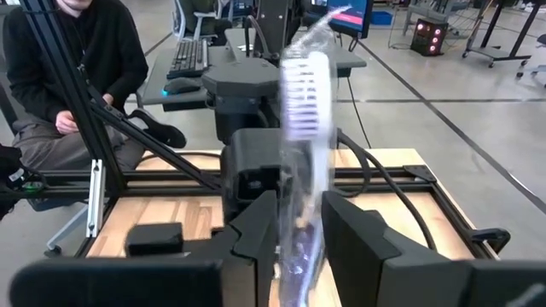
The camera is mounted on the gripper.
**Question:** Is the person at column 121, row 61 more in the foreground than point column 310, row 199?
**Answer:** No

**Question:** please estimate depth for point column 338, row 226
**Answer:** About 8.5 cm

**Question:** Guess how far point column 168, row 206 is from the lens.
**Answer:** About 59.8 cm

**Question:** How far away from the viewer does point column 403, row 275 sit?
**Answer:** About 5.1 cm

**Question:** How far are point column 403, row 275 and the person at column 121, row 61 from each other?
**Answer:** About 136.8 cm

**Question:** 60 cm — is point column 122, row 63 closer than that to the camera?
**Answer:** No

